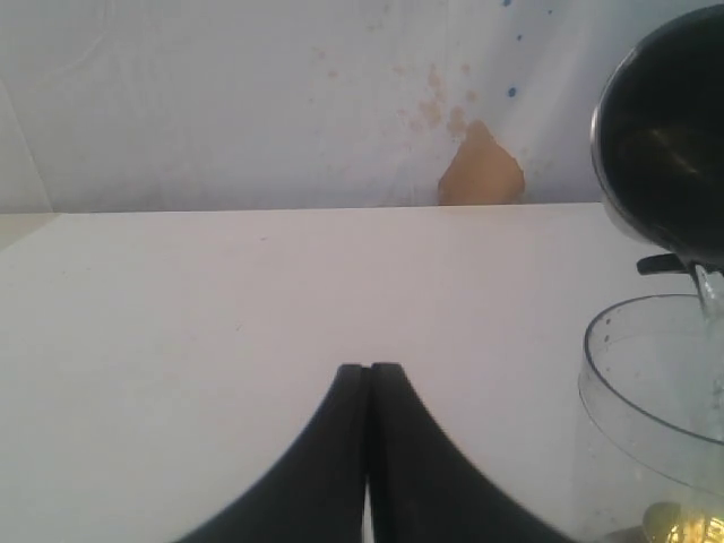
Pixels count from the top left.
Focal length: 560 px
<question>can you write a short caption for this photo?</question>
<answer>a robot gripper's view of a pale table with a clear container off to one side.</answer>
<question>How long would a straight line from the point at (x=282, y=220) to the point at (x=329, y=346) be, in inches? Answer in a sentence.</question>
<answer>The point at (x=282, y=220) and the point at (x=329, y=346) sit about 9.4 inches from each other.</answer>
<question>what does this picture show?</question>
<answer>a dark gripper points over a pale, mostly empty tabletop, with a clear round container and a dark round object at the right and a stained whitish wall behind.</answer>
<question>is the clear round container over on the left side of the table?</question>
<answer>no, the clear container is on the right side.</answer>
<question>If you stretched a string from the point at (x=531, y=25) straight to the point near (x=651, y=396), how long would it be, in inches? Answer in a sentence.</question>
<answer>As the crow flies, the point at (x=531, y=25) to the point near (x=651, y=396) is 14.8 inches.</answer>
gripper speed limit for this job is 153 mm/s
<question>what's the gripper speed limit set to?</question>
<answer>153 mm/s</answer>
<question>Is the point near (x=651, y=396) in excess of 29 inches from the lens? (Y/N)</question>
<answer>N.</answer>
<question>Range to the point at (x=531, y=25), in inches? Answer in a sentence.</question>
<answer>The camera sees the point at (x=531, y=25) at a depth of 21.0 inches.</answer>
